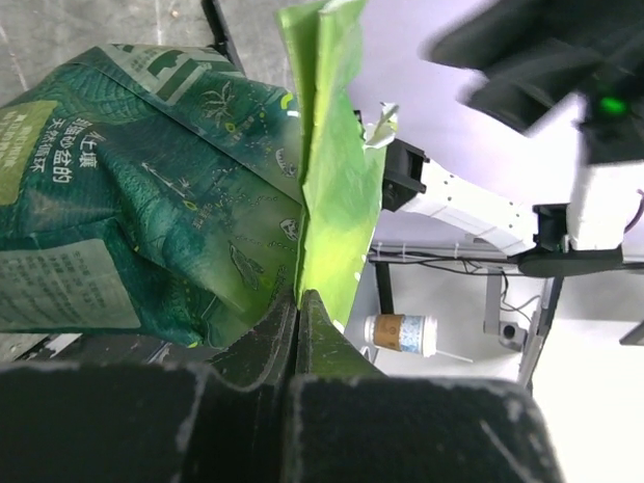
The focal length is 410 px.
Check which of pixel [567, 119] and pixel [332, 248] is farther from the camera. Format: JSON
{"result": "pixel [567, 119]"}
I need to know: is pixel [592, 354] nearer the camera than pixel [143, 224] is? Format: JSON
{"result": false}
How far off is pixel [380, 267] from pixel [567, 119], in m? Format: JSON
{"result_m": 0.477}
